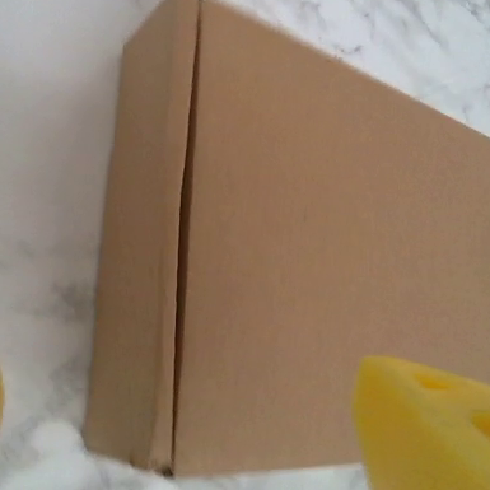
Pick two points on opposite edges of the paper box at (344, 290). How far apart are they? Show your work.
Real size ~ 15.9 cm
Opposite edges: (328, 465), (365, 75)
Apparent size = sqrt((365 - 328)**2 + (465 - 75)**2) = 392 px
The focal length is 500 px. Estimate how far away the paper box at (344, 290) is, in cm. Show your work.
Depth = focal length * real size / apparent size = 500 * 15.9 / 392 = 20.3 cm
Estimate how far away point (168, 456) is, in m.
0.141
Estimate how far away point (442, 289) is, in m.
0.227
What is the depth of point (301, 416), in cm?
17.0
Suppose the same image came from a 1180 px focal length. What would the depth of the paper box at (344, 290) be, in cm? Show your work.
Depth = focal length * real size / apparent size = 1180 * 15.9 / 392 = 47.9 cm
